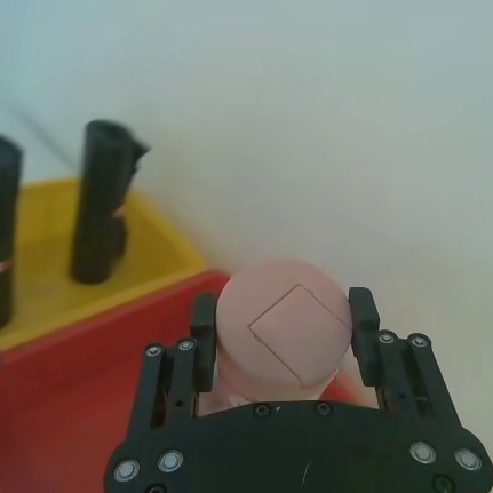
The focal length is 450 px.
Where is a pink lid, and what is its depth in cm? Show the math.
Position in the image: (284, 320)
Opposite edges: (218, 331), (350, 326)
Span in the image = √((350 − 218)² + (331 − 326)²) = 132 px
Actual span ≈ 4.7 cm
Depth = focal length × actual span ÷ span in the image = 450 × 4.7 ÷ 132 = 16.0 cm
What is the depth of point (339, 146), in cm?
35.2
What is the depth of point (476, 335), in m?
0.317
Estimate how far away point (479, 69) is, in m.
0.274
